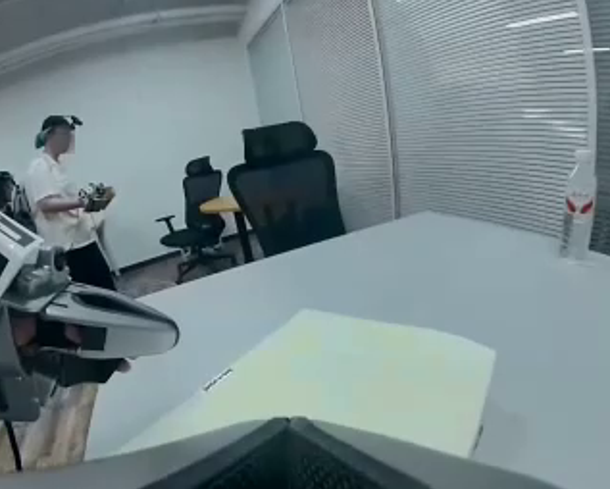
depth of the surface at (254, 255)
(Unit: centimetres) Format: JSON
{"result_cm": 299}
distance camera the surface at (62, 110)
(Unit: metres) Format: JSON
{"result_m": 2.59}
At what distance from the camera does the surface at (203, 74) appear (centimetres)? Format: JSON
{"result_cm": 315}
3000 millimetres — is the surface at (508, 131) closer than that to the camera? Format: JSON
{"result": true}
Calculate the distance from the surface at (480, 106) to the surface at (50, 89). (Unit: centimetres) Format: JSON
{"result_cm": 399}
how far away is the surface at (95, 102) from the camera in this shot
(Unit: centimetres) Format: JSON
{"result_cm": 273}
